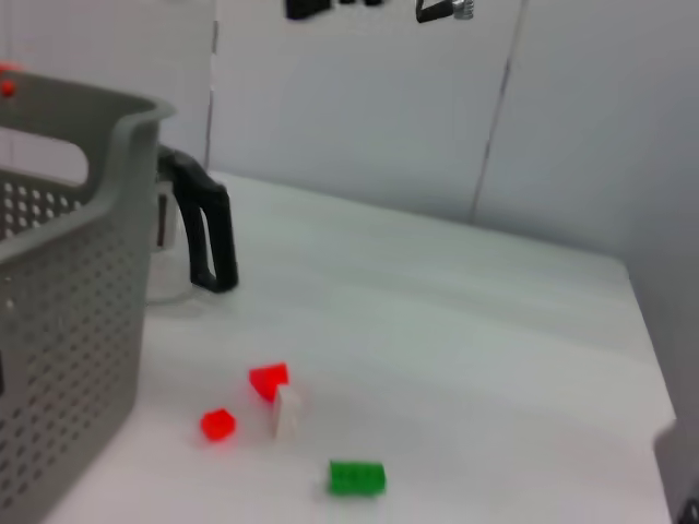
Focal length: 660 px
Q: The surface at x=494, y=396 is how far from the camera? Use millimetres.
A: 504 mm.
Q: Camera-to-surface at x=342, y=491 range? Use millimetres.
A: 375 mm.
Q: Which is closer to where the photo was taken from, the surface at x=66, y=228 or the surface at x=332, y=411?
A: The surface at x=66, y=228.
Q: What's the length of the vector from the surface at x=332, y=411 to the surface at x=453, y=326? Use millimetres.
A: 191 mm.
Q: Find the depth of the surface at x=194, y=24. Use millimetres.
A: 885 mm.
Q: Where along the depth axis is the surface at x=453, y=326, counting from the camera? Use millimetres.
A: 607 mm.
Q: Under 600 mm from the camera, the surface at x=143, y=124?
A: Yes.
